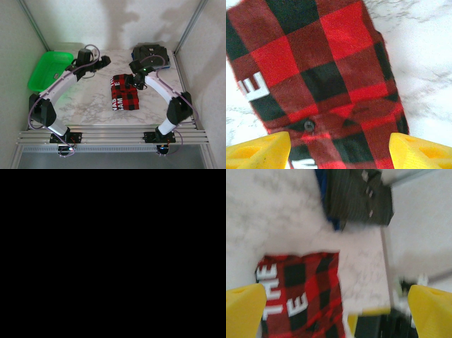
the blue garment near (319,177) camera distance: 0.438 meters
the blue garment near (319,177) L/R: left
